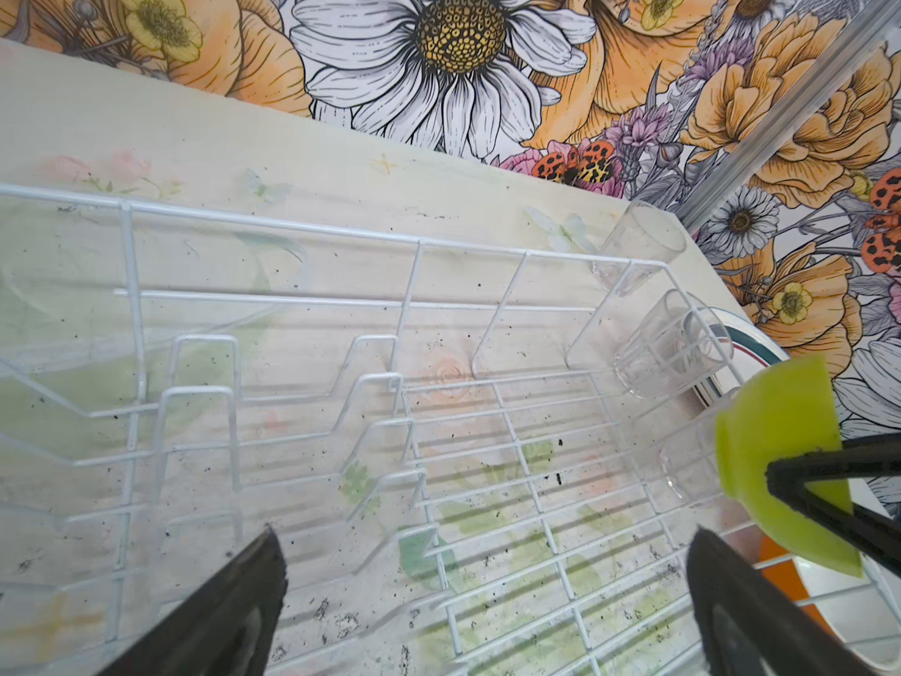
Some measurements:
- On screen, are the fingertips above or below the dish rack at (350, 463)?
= below
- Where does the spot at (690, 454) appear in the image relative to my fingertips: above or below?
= above
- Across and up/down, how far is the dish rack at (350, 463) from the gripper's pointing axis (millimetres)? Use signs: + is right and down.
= [-88, 111]
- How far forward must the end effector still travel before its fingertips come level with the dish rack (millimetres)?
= 145
